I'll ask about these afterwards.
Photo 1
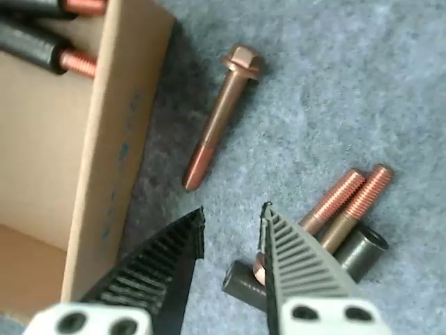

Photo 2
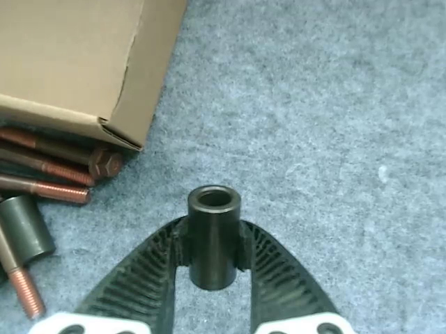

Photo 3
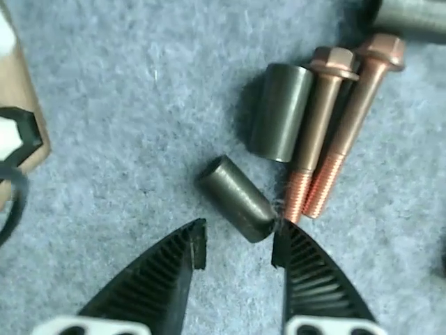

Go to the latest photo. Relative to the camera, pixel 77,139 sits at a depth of 0.126 m.
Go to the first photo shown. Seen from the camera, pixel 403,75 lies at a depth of 0.138 m.
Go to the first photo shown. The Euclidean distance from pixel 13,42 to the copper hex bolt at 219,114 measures 0.104 m.
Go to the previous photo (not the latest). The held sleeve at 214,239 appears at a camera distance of 0.109 m.
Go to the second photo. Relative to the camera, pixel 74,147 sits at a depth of 0.170 m.
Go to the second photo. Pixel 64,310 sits 0.171 m from the camera.
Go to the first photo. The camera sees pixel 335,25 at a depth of 0.137 m.
